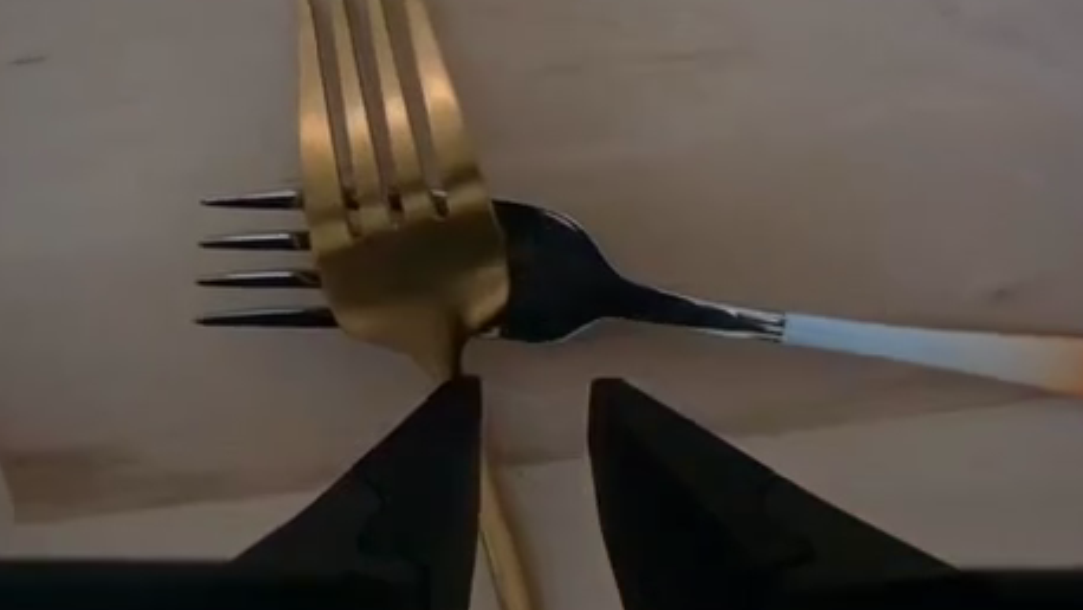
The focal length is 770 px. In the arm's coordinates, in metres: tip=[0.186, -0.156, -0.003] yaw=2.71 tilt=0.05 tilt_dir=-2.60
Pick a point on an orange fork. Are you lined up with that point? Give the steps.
Orange fork: at (705, 313)
Going straight down, the gripper lands at: (534, 376)
Offset right in the image ~ 0.025 m
Offset up in the image ~ 0.012 m
Image right, in the arm's axes = (cos(yaw), sin(yaw)) = (cos(2.71), sin(2.71)) = (-0.908, 0.418)
Image up, in the arm's axes = (-sin(yaw), cos(yaw)) = (-0.418, -0.908)
Move = offset right * image right + offset up * image up = 0.025 * (-0.908, 0.418) + 0.012 * (-0.418, -0.908) = (-0.028, 0.000) m
Target = tip + move = (0.186, -0.156) + (-0.028, 0.000) = (0.158, -0.156) m
Length of the move = sqrt((-0.028)**2 + 0.000**2) = 0.028 m
Lined up (within 0.02 m)? 0.028 >= 0.02, so no
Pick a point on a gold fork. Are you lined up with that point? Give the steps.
Gold fork: at (393, 185)
Going straight down, the gripper lands at: (534, 376)
Offset right in the image ~ -0.020 m
Offset up in the image ~ 0.034 m
Image right, in the arm's axes = (cos(yaw), sin(yaw)) = (cos(2.71), sin(2.71)) = (-0.908, 0.418)
Image up, in the arm's axes = (-sin(yaw), cos(yaw)) = (-0.418, -0.908)
Move = offset right * image right + offset up * image up = -0.020 * (-0.908, 0.418) + 0.034 * (-0.418, -0.908) = (0.004, -0.039) m
Target = tip + move = (0.186, -0.156) + (0.004, -0.039) = (0.190, -0.195) m
Length of the move = sqrt(0.004**2 + (-0.039)**2) = 0.039 m
Lined up (within 0.02 m)? 0.039 >= 0.02, so no
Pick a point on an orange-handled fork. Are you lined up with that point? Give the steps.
Orange-handled fork: at (824, 334)
Going straight down, the gripper lands at: (534, 376)
Offset right in the image ~ 0.045 m
Offset up in the image ~ 0.008 m
Image right, in the arm's axes = (cos(yaw), sin(yaw)) = (cos(2.71), sin(2.71)) = (-0.908, 0.418)
Image up, in the arm's axes = (-sin(yaw), cos(yaw)) = (-0.418, -0.908)
Move = offset right * image right + offset up * image up = 0.045 * (-0.908, 0.418) + 0.008 * (-0.418, -0.908) = (-0.044, 0.012) m
Target = tip + move = (0.186, -0.156) + (-0.044, 0.012) = (0.142, -0.144) m
Length of the move = sqrt((-0.044)**2 + 0.012**2) = 0.046 m
Lined up (within 0.02 m)? 0.046 >= 0.02, so no
